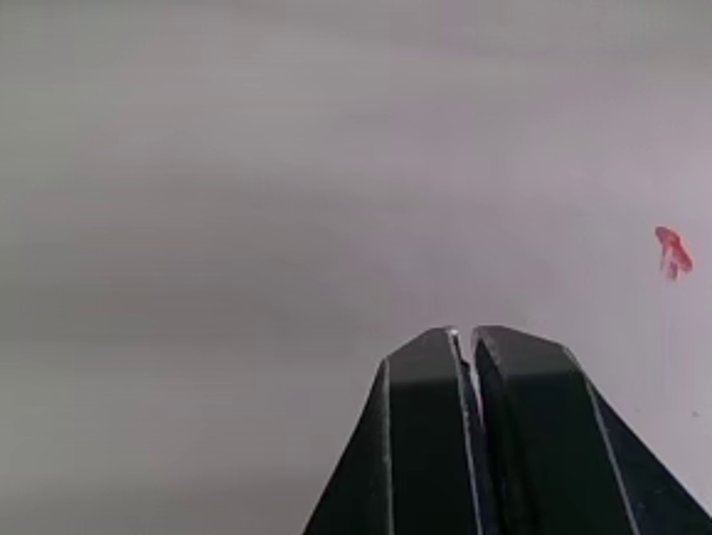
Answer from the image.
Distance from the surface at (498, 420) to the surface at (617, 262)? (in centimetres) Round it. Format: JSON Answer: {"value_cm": 16}
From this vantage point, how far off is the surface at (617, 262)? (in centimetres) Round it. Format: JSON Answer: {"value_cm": 23}
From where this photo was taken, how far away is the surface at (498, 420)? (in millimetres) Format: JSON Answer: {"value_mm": 76}
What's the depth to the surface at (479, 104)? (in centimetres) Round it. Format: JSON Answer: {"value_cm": 23}
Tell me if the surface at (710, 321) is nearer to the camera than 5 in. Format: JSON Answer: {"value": false}
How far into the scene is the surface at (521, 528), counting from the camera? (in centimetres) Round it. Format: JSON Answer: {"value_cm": 7}
